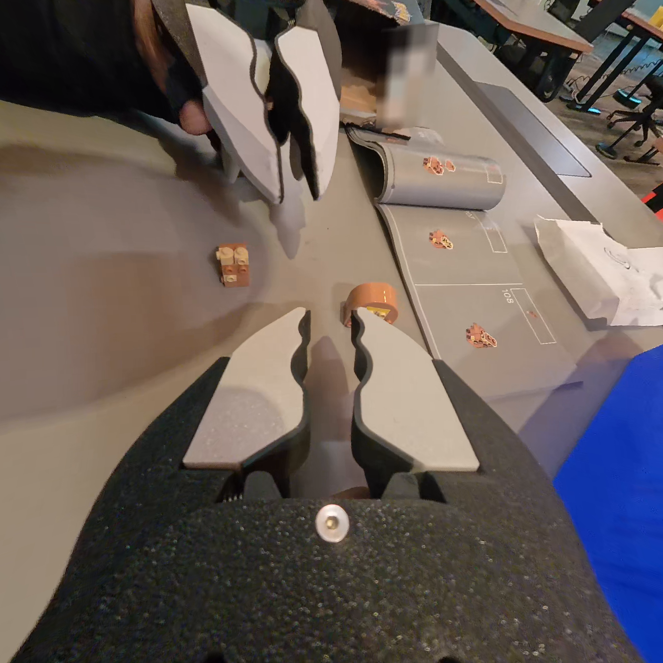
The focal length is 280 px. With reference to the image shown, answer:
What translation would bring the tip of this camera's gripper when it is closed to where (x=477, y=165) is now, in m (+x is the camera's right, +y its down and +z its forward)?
(0.140, -0.149, 0.122)

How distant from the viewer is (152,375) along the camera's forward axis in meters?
0.15

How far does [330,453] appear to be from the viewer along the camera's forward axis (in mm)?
153

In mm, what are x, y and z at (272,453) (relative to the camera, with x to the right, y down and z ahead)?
(-14, 29, 66)

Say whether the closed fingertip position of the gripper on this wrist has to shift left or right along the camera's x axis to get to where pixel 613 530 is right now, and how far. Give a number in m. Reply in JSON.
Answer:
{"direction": "right", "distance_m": 0.114}

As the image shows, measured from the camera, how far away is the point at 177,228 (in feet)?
0.66

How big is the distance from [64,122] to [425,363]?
32.9 centimetres

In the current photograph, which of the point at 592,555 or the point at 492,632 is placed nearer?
the point at 492,632

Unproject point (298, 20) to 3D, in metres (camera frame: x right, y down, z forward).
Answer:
(-0.018, -0.170, 0.152)

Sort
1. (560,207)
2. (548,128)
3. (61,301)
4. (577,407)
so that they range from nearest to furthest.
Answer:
1. (61,301)
2. (577,407)
3. (560,207)
4. (548,128)

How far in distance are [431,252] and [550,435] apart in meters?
0.16

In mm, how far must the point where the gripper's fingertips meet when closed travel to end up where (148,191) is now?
179

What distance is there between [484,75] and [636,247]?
425 mm

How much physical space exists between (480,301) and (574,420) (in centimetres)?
10.7

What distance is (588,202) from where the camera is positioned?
373 millimetres

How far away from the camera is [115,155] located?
218mm

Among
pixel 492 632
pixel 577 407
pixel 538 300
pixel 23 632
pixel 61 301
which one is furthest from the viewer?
pixel 538 300

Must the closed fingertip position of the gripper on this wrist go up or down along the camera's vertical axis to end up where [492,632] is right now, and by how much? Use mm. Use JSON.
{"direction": "down", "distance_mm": 52}

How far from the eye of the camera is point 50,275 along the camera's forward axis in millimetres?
163

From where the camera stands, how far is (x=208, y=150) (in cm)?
24.8

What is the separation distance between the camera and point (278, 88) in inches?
6.20

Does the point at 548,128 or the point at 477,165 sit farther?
the point at 548,128

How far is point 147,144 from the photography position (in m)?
0.23

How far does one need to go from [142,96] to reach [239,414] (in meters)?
0.28

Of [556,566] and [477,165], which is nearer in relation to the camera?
[556,566]

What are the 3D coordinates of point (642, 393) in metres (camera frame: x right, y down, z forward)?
(0.207, 0.041, 0.185)

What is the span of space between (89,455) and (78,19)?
27.2 cm
